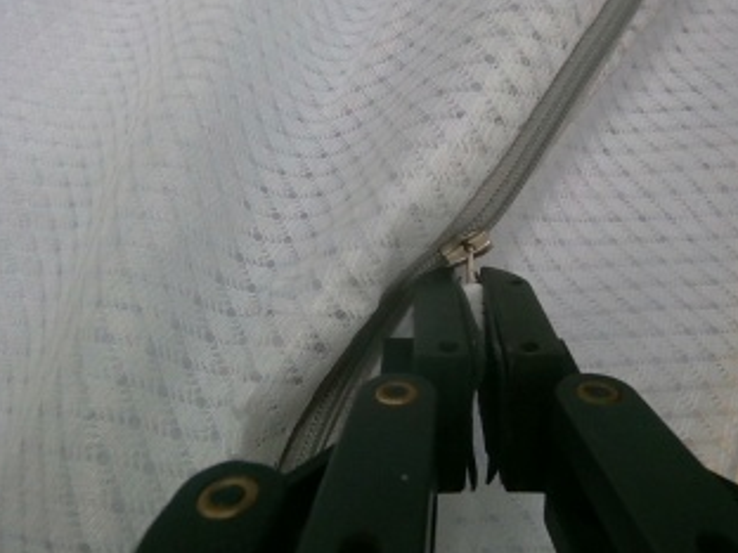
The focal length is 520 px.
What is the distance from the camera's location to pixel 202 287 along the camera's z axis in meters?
0.106

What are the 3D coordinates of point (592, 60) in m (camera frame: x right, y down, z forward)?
(0.060, -0.058, 0.133)

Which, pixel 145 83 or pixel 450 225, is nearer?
pixel 450 225

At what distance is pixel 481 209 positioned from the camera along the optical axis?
103mm

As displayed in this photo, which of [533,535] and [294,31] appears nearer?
[533,535]

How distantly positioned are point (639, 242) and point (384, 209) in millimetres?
95

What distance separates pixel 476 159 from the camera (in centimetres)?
9.7

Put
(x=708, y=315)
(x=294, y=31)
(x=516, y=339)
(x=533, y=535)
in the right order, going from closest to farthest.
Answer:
(x=516, y=339), (x=533, y=535), (x=708, y=315), (x=294, y=31)

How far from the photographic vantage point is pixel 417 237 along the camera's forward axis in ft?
0.308

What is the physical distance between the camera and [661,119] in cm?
16.5

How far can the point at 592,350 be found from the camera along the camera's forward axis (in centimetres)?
13.3

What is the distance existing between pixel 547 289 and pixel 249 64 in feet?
0.363

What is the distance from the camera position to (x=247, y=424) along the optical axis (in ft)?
0.303

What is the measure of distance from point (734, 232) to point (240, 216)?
14.7 cm

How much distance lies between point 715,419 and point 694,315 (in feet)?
0.096

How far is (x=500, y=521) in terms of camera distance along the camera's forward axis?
96 millimetres

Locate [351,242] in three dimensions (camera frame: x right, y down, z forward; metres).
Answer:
(-0.003, -0.006, 0.094)

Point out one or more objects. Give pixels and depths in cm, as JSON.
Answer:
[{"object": "slider", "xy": [469, 246], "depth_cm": 10.1}]
